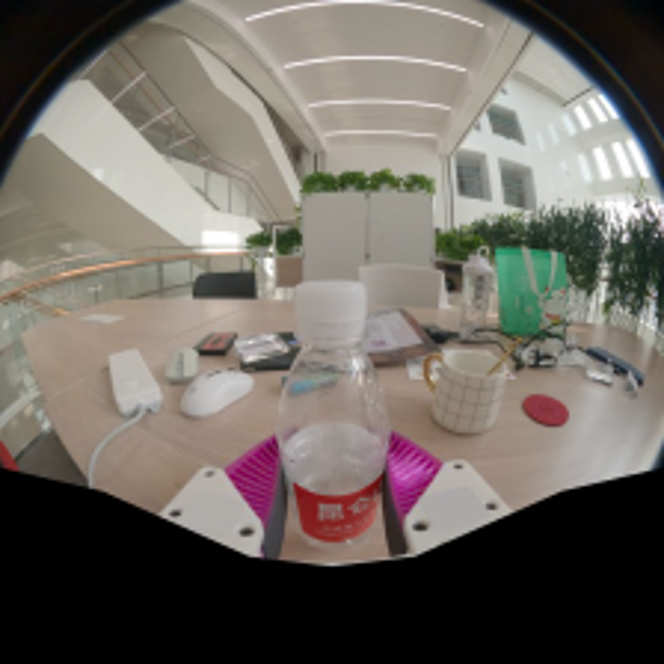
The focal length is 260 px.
Q: Check whether the red coaster lies at a greater depth than the spot at pixel <514, 206>. (Y/N)
A: N.
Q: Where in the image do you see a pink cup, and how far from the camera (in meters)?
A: Not in the image.
Q: Please tell me the depth of the white mouse located at <217, 389> as seen from the camera.
A: About 0.30 meters.
Q: is there a white adapter here
(Y/N)
A: Y.
Q: Can you tell me whether the spot at pixel <374, 149> or the spot at pixel <457, 280> is closer to the camera?
A: The spot at pixel <457, 280>.
Q: What's the as-the-crow-flies distance from the spot at pixel <374, 238> to the spot at pixel <309, 241>?
A: About 0.77 meters.
